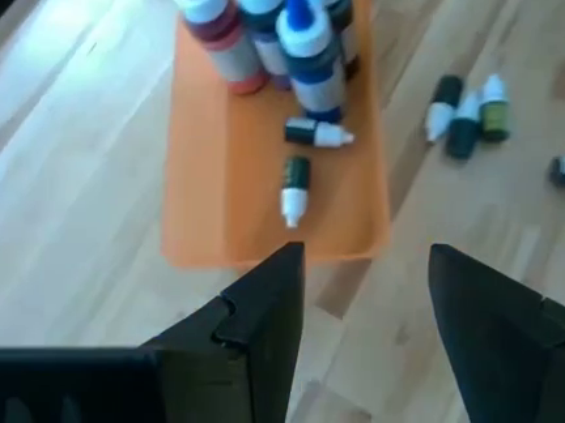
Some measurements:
Should the end effector go left or right so it's aligned with the orange tray seen at (212, 176)?
Answer:
I'd say left.
Quick check: fingertips to the orange tray seen at (212, 176), along the approach axis, how far?
Answer:
About 20.5 cm, forward only.
